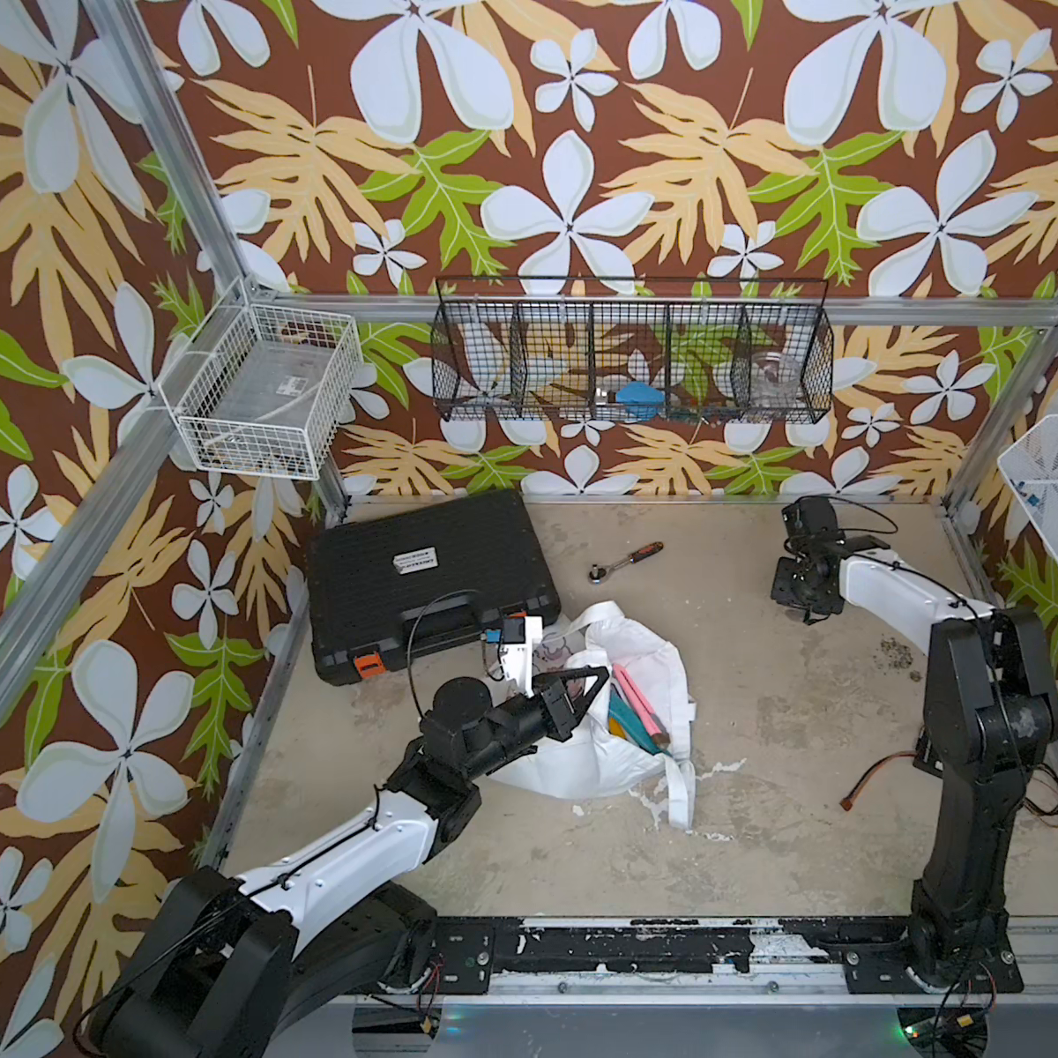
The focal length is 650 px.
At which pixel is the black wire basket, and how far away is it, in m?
(525, 364), 1.007 m
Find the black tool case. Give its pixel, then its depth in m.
(385, 589), 0.996 m
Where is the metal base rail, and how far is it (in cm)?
(522, 957), 76.7 cm
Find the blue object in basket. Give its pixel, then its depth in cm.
(643, 400), 96.1 cm
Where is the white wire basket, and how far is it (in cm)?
(265, 388), 86.5 cm
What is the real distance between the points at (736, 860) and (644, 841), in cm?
12.2
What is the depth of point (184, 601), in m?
0.819
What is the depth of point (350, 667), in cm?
94.6
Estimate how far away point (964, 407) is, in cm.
111.3
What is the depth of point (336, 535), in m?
1.115
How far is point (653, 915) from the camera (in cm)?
79.0
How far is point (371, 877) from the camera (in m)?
0.539
